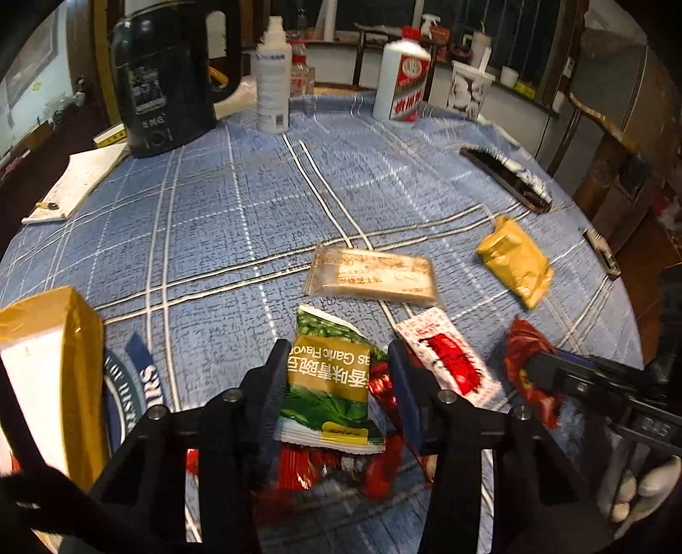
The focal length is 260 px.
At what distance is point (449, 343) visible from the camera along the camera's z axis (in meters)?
0.141

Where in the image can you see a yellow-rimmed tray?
(77, 341)

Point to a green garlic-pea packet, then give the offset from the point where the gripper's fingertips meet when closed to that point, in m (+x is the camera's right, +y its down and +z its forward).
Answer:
(326,384), offset (-0.004, 0.007, -0.030)

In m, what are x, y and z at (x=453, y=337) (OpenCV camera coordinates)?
(0.070, 0.034, 0.146)

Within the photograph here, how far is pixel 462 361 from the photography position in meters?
0.132

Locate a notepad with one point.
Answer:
(77,183)

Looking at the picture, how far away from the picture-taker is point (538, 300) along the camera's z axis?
0.180m

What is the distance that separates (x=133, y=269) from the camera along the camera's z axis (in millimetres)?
161

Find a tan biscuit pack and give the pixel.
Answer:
[371, 277]

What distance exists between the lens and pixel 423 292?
0.533 ft

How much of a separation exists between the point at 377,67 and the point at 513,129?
836 mm

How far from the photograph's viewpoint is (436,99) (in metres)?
1.034

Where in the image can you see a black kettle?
[166,73]

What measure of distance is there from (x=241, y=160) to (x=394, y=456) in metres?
0.301

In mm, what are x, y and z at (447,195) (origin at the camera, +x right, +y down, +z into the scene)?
(107, -84, 232)

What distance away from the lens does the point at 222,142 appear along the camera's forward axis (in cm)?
28.9

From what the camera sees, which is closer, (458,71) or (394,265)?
(394,265)

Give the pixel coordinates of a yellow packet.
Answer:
[514,260]

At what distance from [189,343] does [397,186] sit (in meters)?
0.222

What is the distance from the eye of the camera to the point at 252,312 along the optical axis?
0.500ft

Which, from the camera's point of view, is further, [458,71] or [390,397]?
[458,71]

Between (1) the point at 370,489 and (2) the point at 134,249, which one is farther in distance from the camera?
(2) the point at 134,249

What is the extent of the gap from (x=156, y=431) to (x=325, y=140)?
329 millimetres
